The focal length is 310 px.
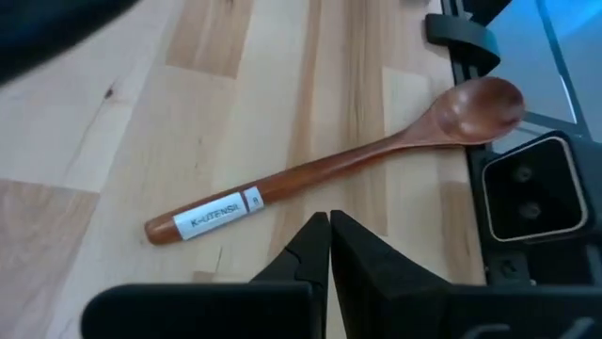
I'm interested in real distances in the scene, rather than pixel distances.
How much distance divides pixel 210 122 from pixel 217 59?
41 millimetres

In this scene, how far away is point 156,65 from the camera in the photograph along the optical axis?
0.157 m

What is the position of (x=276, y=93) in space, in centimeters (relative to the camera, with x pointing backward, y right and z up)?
(-16.8, -1.5, 4.3)

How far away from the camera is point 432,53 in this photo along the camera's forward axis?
0.213m

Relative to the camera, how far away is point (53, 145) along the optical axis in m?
0.130

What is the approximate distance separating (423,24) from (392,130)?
0.104 meters

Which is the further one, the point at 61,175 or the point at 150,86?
the point at 150,86

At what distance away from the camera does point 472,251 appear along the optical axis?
0.158 metres

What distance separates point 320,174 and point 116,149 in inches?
3.69

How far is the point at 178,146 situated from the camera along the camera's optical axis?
143 mm

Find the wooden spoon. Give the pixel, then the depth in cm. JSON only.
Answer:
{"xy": [328, 169], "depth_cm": 15.1}

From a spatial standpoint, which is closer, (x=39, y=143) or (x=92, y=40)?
(x=39, y=143)

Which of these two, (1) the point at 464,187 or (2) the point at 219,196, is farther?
(1) the point at 464,187

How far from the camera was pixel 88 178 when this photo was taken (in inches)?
5.05

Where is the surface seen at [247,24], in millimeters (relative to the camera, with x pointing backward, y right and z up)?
(-183, -33, 90)

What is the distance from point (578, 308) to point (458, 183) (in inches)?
5.86

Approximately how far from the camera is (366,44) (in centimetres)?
20.1

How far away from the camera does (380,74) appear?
0.193 metres
